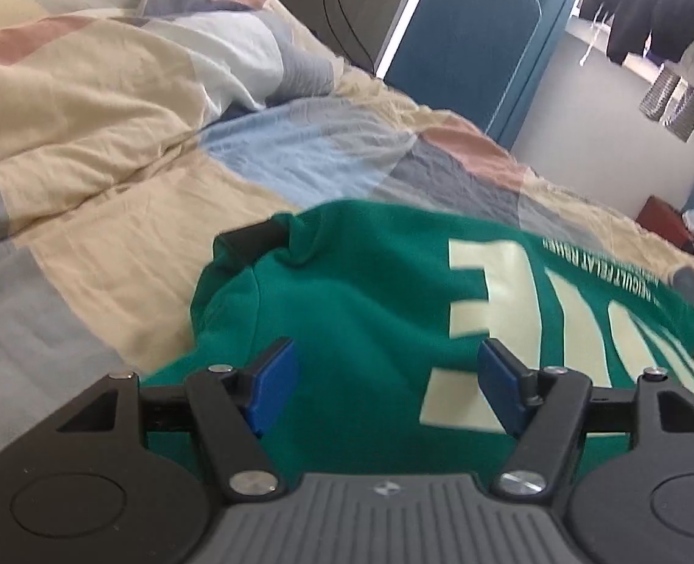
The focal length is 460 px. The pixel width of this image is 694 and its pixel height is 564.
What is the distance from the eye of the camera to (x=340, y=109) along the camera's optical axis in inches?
26.66

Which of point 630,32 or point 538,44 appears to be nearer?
point 630,32

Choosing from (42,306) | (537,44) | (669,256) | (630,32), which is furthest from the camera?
(537,44)

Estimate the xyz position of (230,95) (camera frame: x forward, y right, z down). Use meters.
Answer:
(0.480, -0.137, -0.210)

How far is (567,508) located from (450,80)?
4.740ft

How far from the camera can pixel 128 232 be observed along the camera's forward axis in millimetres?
331

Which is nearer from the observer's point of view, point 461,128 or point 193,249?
point 193,249

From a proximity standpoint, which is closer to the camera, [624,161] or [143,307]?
[143,307]

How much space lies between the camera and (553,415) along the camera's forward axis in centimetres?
8.0

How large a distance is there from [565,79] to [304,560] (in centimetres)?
246.2

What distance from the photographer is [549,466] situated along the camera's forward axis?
65 millimetres

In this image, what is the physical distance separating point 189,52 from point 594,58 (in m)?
2.202

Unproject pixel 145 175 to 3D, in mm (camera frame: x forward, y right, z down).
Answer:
(394, -192, -96)

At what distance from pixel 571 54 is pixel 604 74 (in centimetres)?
20.2

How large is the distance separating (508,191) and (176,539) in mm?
706

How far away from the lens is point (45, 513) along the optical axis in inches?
1.98

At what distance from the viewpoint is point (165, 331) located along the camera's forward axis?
11.03 inches

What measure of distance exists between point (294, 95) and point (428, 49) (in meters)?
0.872

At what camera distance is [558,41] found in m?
1.829

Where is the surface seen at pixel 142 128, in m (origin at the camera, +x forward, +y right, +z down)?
(0.377, -0.193, -0.137)

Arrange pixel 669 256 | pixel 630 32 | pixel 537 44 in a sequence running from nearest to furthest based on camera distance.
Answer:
pixel 669 256 < pixel 630 32 < pixel 537 44

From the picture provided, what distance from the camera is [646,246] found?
2.291 ft

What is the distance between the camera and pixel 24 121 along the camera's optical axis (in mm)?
293
